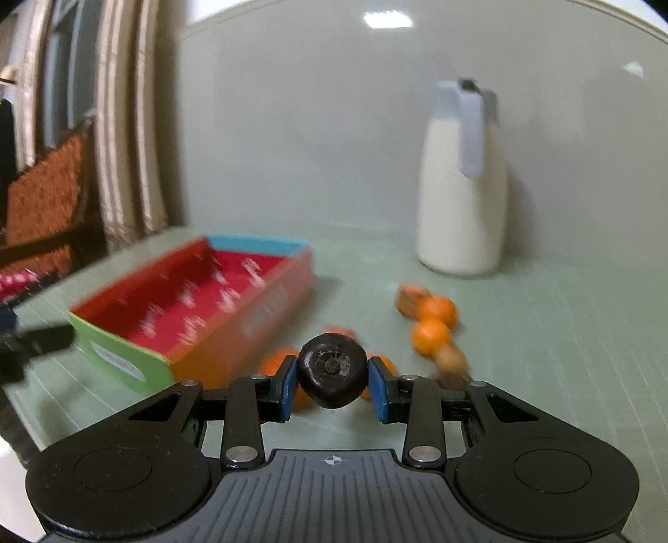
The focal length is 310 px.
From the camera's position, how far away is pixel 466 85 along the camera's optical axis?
29.3cm

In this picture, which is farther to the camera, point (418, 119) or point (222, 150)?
point (222, 150)

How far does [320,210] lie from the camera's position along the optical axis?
0.606 m

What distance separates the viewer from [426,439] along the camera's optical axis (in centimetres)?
6.2

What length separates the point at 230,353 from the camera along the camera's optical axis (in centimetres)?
23.1

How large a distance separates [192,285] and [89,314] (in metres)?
0.160

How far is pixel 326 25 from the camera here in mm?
438

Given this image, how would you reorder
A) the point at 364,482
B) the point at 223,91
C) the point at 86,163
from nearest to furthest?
the point at 364,482 < the point at 223,91 < the point at 86,163

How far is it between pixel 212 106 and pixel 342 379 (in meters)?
0.719

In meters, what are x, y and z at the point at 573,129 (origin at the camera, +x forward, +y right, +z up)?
(0.357, 0.417, 0.276)

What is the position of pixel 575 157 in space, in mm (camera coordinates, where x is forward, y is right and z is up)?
(376, 424, 230)

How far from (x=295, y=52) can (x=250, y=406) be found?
64.7 cm

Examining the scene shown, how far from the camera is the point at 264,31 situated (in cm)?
47.8

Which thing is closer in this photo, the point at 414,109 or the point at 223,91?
the point at 414,109

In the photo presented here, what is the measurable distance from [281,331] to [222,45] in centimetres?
67.2

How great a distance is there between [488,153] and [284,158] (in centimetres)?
40.6

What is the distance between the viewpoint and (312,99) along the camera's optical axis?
51.6cm

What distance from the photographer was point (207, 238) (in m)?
0.409

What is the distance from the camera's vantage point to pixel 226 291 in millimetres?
379

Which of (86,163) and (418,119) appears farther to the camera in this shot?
(86,163)

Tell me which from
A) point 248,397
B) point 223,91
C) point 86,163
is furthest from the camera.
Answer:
point 86,163

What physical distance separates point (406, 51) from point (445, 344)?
0.498 meters

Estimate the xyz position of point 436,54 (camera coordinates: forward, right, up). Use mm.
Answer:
(400, 182, 407)
